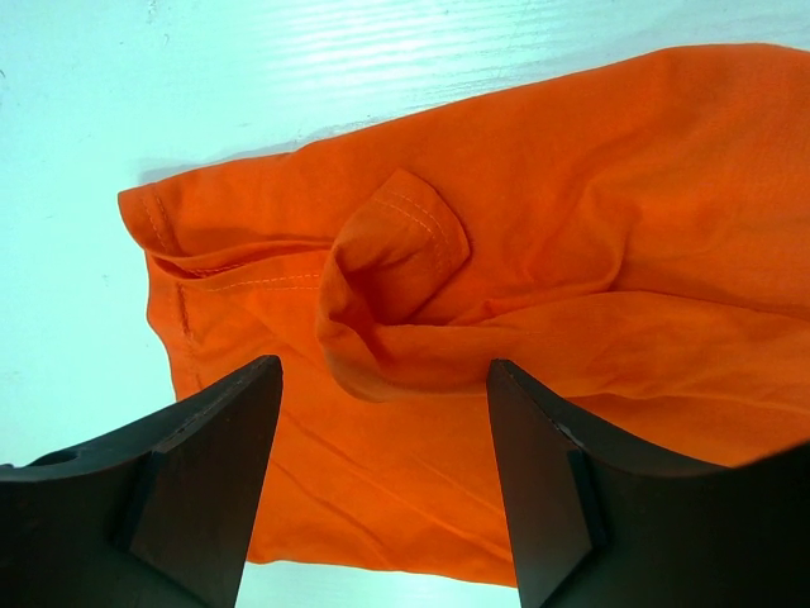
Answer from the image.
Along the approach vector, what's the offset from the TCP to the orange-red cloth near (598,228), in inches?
2.3
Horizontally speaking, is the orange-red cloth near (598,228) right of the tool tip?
yep
